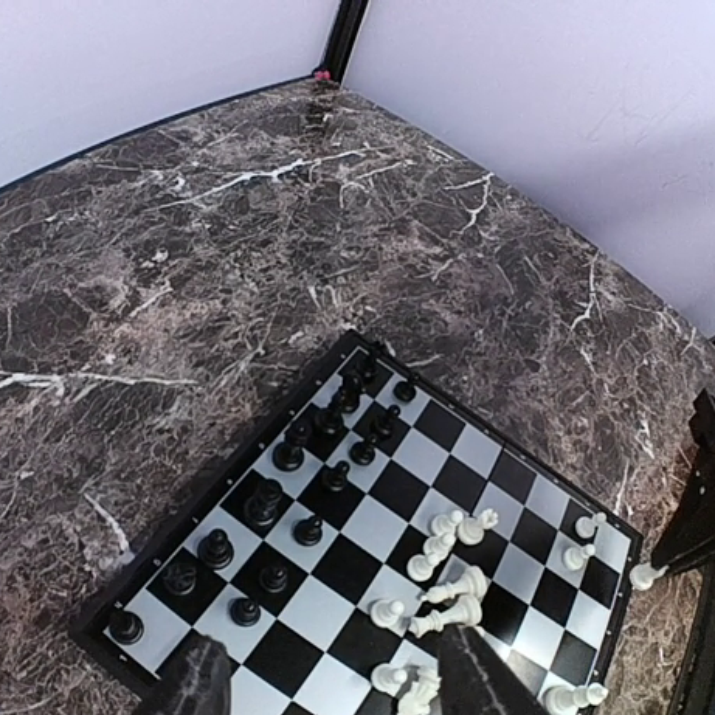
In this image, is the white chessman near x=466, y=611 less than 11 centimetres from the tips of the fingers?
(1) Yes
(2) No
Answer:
2
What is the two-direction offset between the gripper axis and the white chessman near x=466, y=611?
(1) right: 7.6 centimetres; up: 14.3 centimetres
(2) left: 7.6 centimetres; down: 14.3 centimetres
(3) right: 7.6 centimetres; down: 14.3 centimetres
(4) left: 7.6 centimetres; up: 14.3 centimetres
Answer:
3
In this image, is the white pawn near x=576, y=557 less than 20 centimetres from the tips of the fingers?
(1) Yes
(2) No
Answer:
2
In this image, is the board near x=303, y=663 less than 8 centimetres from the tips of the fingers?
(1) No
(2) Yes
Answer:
1
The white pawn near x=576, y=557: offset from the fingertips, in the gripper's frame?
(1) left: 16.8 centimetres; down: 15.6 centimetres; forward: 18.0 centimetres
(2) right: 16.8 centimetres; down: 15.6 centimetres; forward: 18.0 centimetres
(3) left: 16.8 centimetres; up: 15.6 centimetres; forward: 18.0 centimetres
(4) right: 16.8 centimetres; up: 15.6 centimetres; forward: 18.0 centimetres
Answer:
2
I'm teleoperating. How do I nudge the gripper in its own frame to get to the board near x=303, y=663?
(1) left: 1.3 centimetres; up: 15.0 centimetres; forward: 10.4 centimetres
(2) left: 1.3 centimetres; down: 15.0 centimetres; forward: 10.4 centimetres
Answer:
2
